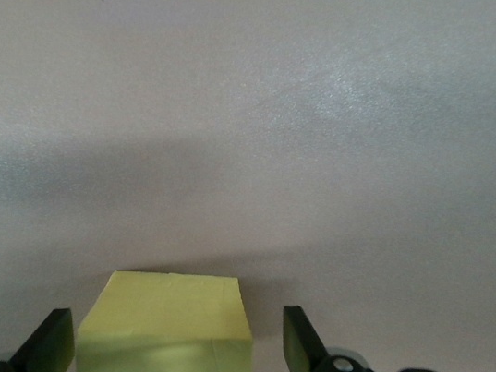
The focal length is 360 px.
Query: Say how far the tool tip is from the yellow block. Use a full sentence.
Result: The yellow block lies roughly 1.4 inches from the fingertips.
